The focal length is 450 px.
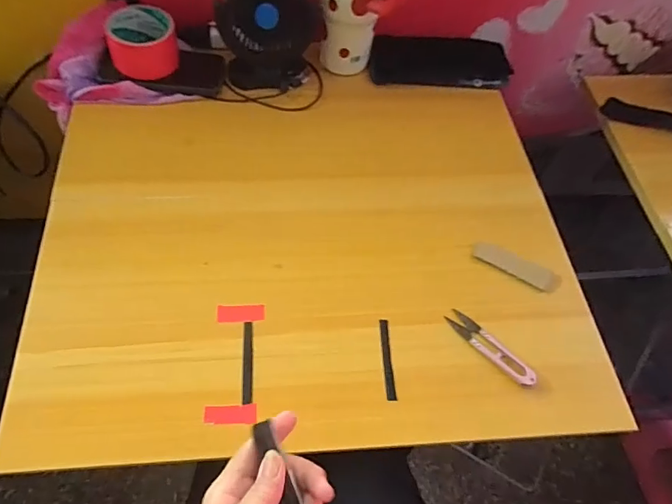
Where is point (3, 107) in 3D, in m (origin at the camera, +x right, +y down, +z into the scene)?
(-0.538, -0.232, 0.712)

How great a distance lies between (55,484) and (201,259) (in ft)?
2.213

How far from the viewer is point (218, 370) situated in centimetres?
43.1

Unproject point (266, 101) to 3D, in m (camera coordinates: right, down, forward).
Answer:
(-0.098, -0.203, 0.633)

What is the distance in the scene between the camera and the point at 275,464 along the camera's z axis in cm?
29.3

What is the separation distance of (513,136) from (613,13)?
29.4cm

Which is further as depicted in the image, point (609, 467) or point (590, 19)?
point (609, 467)

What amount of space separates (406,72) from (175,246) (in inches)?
18.87

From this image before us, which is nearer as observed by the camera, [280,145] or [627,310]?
[280,145]

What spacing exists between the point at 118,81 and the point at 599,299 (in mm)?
1062

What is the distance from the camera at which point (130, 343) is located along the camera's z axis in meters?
0.432

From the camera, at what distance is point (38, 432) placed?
0.381m

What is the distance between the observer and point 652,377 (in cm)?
99.4

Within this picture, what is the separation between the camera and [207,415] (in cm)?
40.3

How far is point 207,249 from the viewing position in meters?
0.498

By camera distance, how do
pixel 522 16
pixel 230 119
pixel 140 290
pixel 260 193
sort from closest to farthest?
pixel 140 290, pixel 260 193, pixel 230 119, pixel 522 16

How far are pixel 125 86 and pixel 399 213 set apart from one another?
0.406 metres

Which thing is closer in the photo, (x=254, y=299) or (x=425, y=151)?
(x=254, y=299)

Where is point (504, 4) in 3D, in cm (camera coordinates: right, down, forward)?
(24.1, -35.6, 71.6)

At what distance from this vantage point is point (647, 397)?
1000 mm

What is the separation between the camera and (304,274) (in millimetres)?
509

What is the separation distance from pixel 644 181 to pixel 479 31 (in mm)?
329

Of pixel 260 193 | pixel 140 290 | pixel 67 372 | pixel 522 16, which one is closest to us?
pixel 67 372
